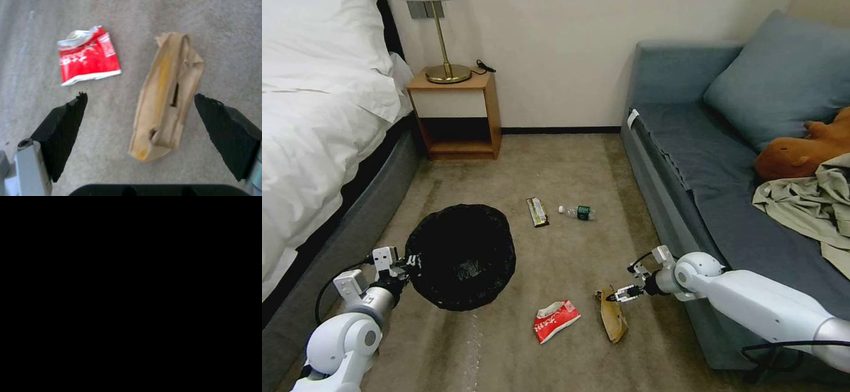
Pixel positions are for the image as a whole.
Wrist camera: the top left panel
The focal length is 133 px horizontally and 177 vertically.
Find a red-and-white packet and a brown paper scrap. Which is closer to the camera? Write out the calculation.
Red-and-white packet: pixel (87, 60), depth ~ 32.0 cm
Brown paper scrap: pixel (163, 95), depth ~ 21.2 cm
Compare the depths: 21.2 < 32.0
Answer: brown paper scrap
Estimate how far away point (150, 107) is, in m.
0.226
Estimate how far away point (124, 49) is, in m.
0.299
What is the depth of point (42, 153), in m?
0.071
